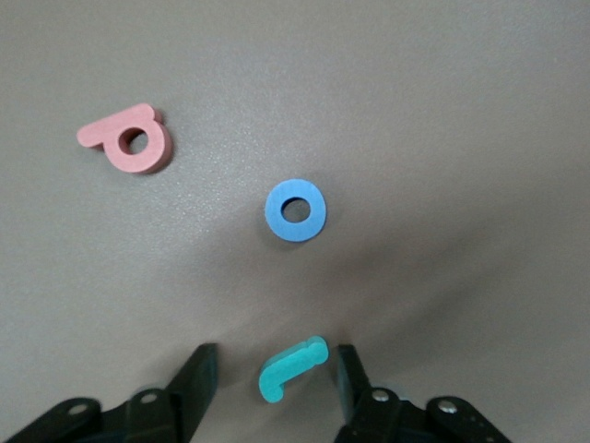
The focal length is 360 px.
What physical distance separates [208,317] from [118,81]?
10.5cm

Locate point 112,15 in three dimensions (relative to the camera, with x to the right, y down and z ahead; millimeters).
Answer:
(-76, -86, 145)

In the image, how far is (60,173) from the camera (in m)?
0.15

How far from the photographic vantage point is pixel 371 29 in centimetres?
14.6

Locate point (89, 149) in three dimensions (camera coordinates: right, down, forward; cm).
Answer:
(-8.7, -3.1, 14.8)

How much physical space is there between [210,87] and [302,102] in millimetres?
39

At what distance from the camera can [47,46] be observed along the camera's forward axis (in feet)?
0.48

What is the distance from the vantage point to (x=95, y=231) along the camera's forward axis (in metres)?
0.15

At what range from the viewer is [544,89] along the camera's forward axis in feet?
0.48

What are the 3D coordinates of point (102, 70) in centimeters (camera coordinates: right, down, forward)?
(-8.1, -6.4, 14.6)

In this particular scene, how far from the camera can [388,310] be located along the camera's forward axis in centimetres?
15.1

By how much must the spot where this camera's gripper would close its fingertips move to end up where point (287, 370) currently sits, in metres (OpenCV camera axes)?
(0.006, -0.003, -0.020)

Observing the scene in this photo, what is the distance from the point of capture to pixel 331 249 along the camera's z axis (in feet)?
0.49

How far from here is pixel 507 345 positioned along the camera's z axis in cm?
15.1

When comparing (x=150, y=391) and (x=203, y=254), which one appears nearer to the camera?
(x=150, y=391)

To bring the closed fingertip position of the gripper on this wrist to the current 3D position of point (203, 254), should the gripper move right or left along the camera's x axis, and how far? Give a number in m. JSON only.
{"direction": "left", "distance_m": 0.029}

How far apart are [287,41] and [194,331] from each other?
12.7 centimetres

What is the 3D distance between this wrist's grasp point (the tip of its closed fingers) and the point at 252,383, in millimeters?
16

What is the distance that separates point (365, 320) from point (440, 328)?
32mm

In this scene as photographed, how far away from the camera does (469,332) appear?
0.15 m

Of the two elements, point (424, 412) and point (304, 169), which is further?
point (304, 169)

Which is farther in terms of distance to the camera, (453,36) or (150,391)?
(453,36)

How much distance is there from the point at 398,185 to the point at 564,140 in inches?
2.84

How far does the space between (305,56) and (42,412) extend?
0.614 ft
